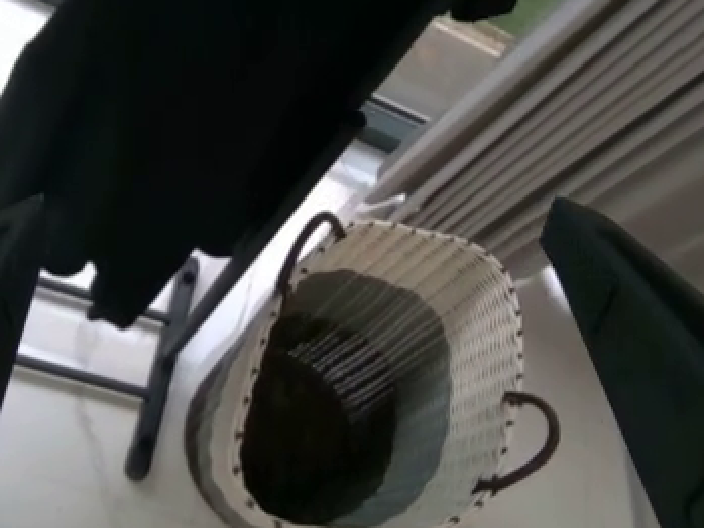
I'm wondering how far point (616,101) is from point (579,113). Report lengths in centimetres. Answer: 5.8 cm
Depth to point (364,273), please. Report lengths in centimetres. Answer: 105.5 cm
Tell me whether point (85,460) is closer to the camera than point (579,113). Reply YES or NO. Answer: YES
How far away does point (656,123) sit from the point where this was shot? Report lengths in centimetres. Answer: 119.7 cm
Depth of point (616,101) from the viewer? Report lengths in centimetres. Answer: 117.6 cm
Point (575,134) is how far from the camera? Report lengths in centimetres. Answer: 124.1 cm
